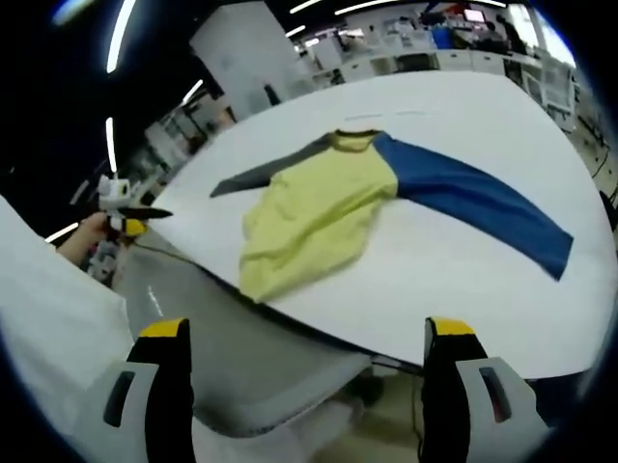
> Of the two, the surface at (369, 314) and the surface at (373, 99), which one is farther back?
A. the surface at (369, 314)
B. the surface at (373, 99)
B
> Of the two, the surface at (474, 234) and the surface at (167, 174), which one is farther back?
A. the surface at (474, 234)
B. the surface at (167, 174)
B
> Of the two, the surface at (367, 210) and the surface at (233, 179), which one is farther back?
A. the surface at (233, 179)
B. the surface at (367, 210)
A
> Distance of the surface at (373, 99) relative to the surface at (233, 179)?
A. 58.3 cm
B. 118.6 cm
A
> Estimate the distance between the camera and the surface at (190, 221).
A. 232.4 cm
B. 121.4 cm
C. 63.4 cm
C
> Distance from the surface at (474, 234) to the surface at (369, 314)?
A. 8.2 cm
B. 73.9 cm
C. 35.5 cm
D. 17.0 cm
D
